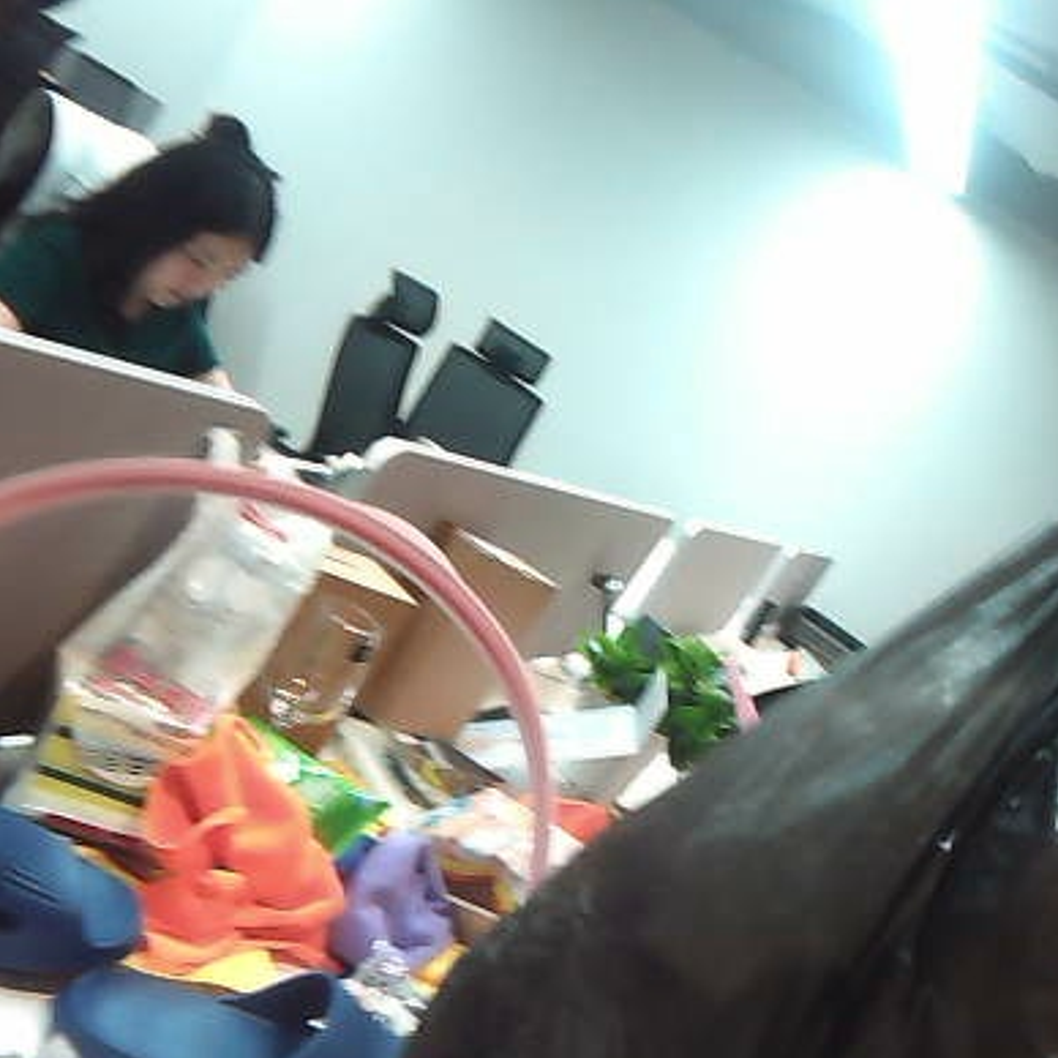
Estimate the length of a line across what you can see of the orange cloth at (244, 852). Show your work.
True size ≈ 16.1 cm
Edge pixels: (238, 949), (253, 734)
Size in the image = √((253 − 238)² + (949 − 734)²) = 216 px
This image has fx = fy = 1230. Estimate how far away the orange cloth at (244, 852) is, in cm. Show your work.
Depth = focal length × true size ÷ size in the image = 1230 × 16.1 ÷ 216 = 91.7 cm
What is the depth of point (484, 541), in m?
1.564
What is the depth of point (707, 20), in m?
5.066
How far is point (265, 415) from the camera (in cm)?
100.1
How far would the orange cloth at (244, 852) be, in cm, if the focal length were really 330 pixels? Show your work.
Depth = focal length × true size ÷ size in the image = 330 × 16.1 ÷ 216 = 24.6 cm
